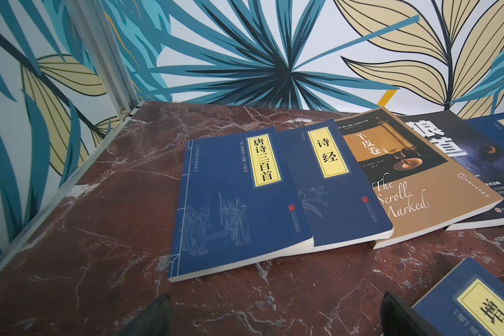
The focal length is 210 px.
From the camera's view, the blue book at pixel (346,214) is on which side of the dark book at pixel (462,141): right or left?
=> left
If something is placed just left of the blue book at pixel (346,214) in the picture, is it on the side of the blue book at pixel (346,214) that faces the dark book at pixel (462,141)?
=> no
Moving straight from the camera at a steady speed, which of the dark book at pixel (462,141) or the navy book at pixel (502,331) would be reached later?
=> the dark book
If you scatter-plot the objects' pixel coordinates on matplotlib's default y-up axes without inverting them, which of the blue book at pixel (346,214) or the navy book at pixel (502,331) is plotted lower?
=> the blue book
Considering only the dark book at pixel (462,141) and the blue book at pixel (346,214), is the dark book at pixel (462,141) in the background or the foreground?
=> the background
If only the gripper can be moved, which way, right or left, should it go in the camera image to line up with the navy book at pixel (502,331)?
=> right
